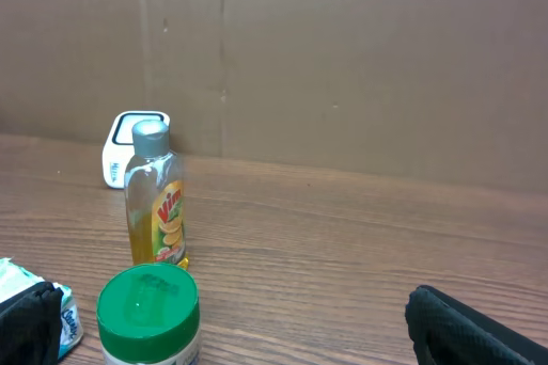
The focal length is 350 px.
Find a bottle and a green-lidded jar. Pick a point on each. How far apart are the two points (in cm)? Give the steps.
Bottle: at (154, 183), depth ≈ 30.0 cm
Green-lidded jar: at (146, 308), depth ≈ 21.7 cm
Difference in the image plane ≈ 7.9 cm
Depth difference = 30.0 - 21.7 = 8.3 cm
Straight-line distance = √(difference in the image plane² + depth difference²) = √(7.9² + 8.3²) = 11.5 cm
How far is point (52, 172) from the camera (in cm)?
57.8
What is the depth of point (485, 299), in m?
0.347
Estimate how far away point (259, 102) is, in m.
0.607
